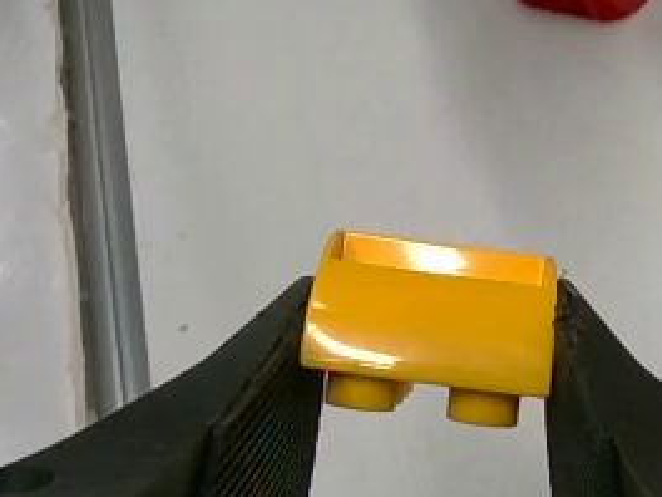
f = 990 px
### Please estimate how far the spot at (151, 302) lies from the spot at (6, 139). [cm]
12.9 centimeters

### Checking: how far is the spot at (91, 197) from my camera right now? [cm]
48.0 centimeters

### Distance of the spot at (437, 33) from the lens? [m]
0.409 meters

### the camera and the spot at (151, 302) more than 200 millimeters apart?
yes

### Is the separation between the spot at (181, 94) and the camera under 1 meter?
yes

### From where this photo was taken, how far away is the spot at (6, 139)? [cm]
51.0 centimeters

